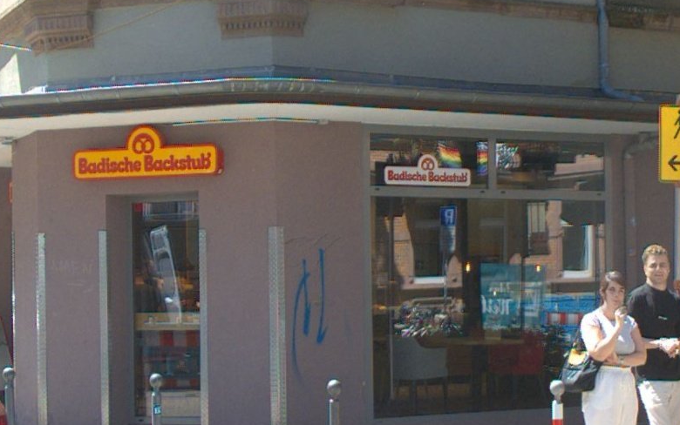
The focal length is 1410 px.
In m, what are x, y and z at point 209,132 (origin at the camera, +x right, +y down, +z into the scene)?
(-1.27, -0.74, 13.74)

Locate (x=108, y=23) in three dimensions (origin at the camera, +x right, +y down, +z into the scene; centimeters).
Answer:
(-234, -182, 1433)

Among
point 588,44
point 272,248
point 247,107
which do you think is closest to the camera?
point 247,107

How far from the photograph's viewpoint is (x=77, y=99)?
569 inches

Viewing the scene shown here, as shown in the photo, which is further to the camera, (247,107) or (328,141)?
(328,141)

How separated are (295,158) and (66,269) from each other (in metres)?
2.65

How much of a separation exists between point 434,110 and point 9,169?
22.3 feet

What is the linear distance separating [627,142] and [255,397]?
5.02 metres

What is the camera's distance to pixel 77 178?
14.3 m

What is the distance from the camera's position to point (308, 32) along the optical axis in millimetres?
13967

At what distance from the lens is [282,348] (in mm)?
13443

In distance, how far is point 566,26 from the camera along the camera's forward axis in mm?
15273

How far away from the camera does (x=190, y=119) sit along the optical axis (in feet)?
42.9

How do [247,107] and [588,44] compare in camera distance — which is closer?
[247,107]

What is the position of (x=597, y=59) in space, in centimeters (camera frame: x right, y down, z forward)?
(278, -157, 1525)

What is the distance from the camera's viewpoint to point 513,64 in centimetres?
1495

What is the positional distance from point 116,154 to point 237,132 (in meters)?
1.34

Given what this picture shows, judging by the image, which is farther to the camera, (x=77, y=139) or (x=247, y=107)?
(x=77, y=139)

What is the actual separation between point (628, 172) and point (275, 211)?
13.5 ft

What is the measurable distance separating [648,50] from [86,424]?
726 centimetres

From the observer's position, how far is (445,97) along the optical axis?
1444cm

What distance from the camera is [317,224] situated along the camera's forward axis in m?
13.8

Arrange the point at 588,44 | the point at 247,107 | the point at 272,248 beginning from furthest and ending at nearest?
1. the point at 588,44
2. the point at 272,248
3. the point at 247,107
